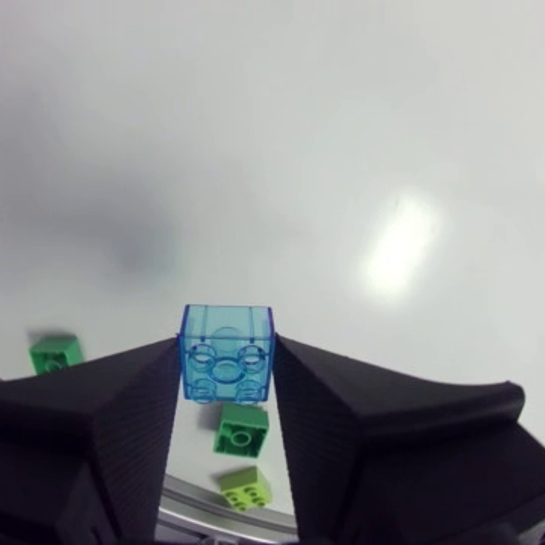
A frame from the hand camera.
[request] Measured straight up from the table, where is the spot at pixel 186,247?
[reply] It's 0.000 meters up.
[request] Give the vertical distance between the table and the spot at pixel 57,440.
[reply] It's 0.168 meters up.
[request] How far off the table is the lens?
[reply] The camera is at 0.200 meters.
